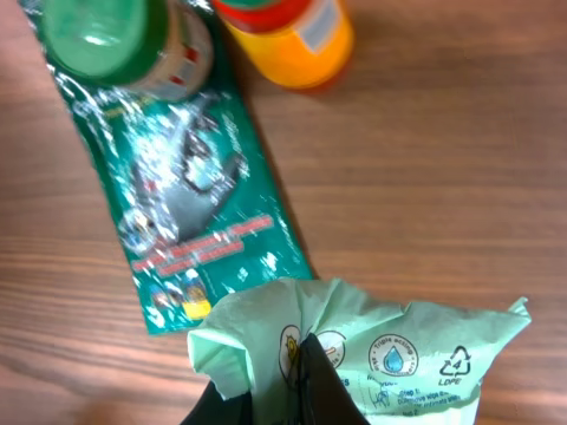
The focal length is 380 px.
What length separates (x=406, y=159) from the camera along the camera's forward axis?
0.852ft

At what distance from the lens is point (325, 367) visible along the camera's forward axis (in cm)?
7.3

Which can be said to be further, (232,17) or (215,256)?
(215,256)

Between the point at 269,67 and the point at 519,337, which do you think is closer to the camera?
the point at 269,67

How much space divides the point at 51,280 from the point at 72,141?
0.418ft

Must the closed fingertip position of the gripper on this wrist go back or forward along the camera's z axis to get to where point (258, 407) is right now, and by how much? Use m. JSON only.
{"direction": "back", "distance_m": 0.024}

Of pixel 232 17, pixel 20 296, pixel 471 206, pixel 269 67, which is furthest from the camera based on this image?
pixel 20 296

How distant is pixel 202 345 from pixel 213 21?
0.250 m

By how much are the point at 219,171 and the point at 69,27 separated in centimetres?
12.2

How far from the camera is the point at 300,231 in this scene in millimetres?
282

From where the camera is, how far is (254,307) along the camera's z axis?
8.9 cm

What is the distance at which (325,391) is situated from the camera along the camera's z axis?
0.065 meters

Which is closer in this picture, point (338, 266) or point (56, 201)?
point (338, 266)

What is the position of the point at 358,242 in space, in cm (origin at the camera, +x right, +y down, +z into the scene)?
(5.3, 2.1, 27.4)

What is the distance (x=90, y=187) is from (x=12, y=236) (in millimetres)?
99

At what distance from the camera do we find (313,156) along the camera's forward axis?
272 mm

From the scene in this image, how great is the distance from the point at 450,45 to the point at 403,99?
0.043m

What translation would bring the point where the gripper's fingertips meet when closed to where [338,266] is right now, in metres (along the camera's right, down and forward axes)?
(0.042, 0.004, 0.185)

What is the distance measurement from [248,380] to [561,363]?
27.6cm

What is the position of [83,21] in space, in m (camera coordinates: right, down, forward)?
(-0.105, -0.100, 0.198)

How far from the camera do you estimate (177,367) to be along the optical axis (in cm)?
32.3

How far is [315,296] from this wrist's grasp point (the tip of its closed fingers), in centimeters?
1.8

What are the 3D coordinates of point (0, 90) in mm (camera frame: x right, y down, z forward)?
(-244, -105, 322)

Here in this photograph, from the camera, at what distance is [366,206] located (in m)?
0.269

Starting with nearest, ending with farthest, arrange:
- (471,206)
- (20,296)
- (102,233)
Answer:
(471,206)
(102,233)
(20,296)

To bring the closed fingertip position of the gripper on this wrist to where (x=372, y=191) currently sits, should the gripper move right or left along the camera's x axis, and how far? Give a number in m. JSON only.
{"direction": "right", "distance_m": 0.064}

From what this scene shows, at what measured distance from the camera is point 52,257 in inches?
13.19
